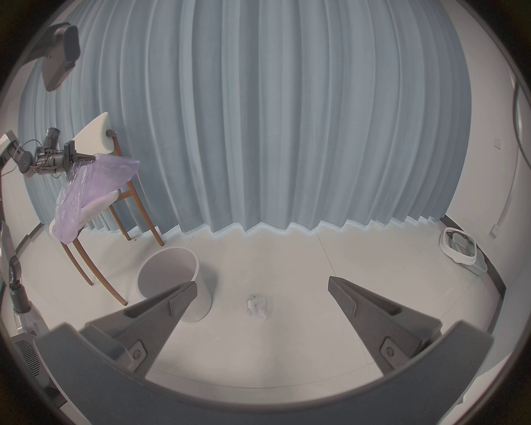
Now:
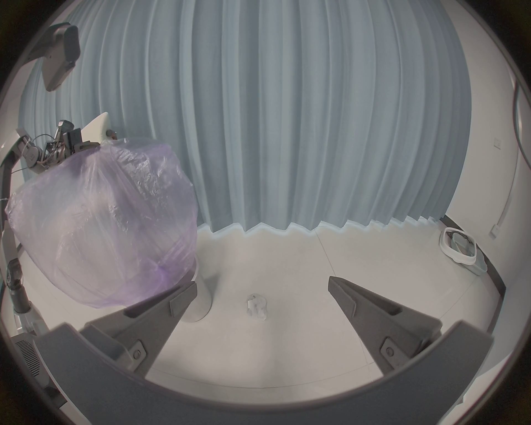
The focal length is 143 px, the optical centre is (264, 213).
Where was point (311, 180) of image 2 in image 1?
[311, 180]
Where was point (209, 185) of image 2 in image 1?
[209, 185]
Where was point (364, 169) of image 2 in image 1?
[364, 169]
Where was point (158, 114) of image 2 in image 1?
[158, 114]
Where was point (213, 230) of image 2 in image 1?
[213, 230]
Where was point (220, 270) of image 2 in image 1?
[220, 270]
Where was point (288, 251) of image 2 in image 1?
[287, 251]
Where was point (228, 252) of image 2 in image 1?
[228, 252]
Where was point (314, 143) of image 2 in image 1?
[314, 143]
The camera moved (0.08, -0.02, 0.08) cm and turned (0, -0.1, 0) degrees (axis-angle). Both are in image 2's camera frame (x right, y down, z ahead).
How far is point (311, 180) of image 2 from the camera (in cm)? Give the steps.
Same point in image 1: (311, 180)
Lens distortion: small
Corrected for the turn = (311, 180) rotated by (0, 0.1, 0) degrees = (311, 180)
Disparity in x = 311 - 311 = 0 px, too small to triangulate
Depth ≈ 69.4 cm
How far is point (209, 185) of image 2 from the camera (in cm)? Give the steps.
Same point in image 1: (209, 185)
Lens distortion: small
Corrected for the turn = (209, 185) rotated by (0, 0.1, 0) degrees = (209, 185)
Disparity in x = 209 - 209 = 0 px, too small to triangulate
Depth ≈ 70.1 cm
